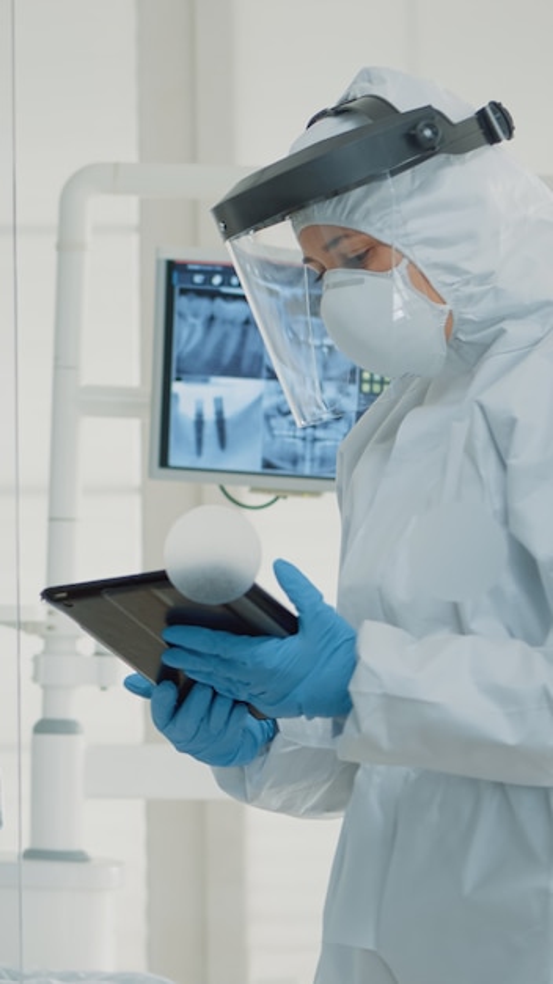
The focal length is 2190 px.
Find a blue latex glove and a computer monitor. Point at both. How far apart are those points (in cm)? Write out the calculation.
Blue latex glove: at (275, 659), depth ≈ 176.7 cm
Computer monitor: at (233, 389), depth ≈ 300.1 cm
Gap across the image ≈ 28.2 cm
Depth gap = 300.1 - 176.7 = 123.4 cm
Total distance = √(gap across the image² + depth gap²) = √(28.2² + 123.4²) = 126.6 cm
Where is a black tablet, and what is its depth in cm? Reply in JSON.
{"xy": [157, 609], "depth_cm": 176.9}
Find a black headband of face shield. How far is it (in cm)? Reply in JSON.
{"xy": [354, 159], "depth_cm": 191.4}
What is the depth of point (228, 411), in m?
2.99
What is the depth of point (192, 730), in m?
1.92
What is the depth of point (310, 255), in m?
2.03
